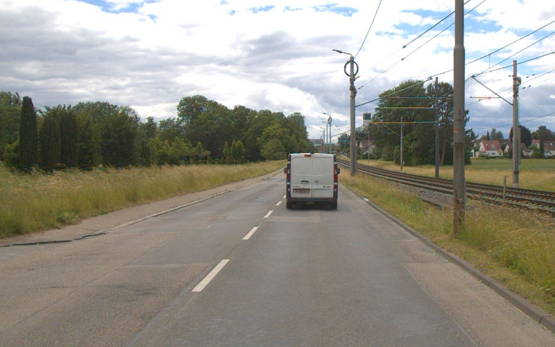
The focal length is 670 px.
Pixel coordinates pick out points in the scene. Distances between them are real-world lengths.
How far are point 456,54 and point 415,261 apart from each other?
4138mm

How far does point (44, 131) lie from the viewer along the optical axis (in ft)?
130

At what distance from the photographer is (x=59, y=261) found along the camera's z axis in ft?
39.6

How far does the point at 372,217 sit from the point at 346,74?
1101 inches

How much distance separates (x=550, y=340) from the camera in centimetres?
589

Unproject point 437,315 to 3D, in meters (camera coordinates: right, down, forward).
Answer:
(1.68, 1.43, 6.99)

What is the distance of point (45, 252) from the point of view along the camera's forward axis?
13.7 meters

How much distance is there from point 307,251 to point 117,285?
4214 mm

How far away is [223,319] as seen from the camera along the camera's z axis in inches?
272

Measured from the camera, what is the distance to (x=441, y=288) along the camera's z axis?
8533 mm

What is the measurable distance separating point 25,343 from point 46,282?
3.54 m

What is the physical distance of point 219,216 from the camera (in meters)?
21.4

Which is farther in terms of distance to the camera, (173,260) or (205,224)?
(205,224)

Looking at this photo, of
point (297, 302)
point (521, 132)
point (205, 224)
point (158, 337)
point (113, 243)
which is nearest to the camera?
point (158, 337)

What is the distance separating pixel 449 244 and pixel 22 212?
10.8 meters

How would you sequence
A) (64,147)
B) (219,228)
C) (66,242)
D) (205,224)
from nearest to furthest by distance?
(66,242)
(219,228)
(205,224)
(64,147)

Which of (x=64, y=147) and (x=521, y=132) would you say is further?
(x=521, y=132)

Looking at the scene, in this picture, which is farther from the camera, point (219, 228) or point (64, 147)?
point (64, 147)

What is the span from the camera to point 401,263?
35.6 ft

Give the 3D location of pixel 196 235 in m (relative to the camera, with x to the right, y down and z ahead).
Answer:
(-1.86, 1.36, 15.78)

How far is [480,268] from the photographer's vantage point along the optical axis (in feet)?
31.2

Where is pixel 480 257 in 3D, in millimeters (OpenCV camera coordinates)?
(3184, 1250, 10393)

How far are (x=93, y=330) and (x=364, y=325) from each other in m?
2.58
